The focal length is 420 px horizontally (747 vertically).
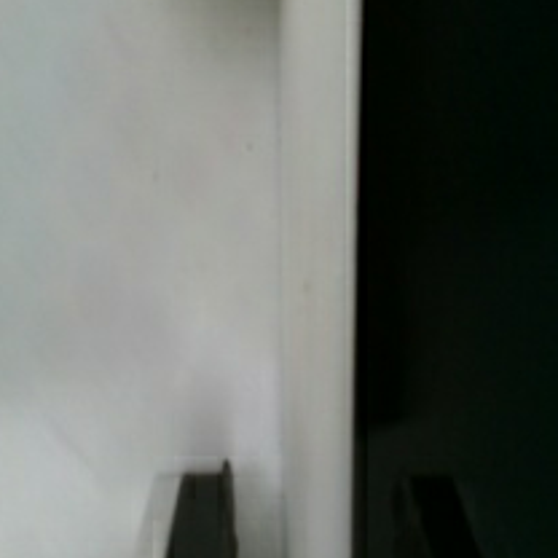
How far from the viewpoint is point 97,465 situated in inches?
3.10

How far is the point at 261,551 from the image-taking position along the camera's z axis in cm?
8.4

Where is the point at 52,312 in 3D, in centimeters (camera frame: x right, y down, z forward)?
(-3.9, 0.3, 7.4)

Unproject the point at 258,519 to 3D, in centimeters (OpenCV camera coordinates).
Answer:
(-0.4, 2.7, 8.4)

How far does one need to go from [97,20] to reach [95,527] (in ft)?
0.168

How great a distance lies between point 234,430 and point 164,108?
0.035 m

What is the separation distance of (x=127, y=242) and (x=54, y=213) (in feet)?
0.038

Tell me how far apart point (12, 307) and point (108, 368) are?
1.7 centimetres

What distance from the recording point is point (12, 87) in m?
0.067

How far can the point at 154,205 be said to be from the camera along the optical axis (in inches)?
2.86

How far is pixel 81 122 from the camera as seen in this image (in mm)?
69

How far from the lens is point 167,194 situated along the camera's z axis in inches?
2.85

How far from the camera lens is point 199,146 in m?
0.072

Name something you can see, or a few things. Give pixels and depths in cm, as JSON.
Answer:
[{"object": "panel", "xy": [116, 253], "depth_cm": 7.3}]

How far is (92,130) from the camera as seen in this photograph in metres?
0.070
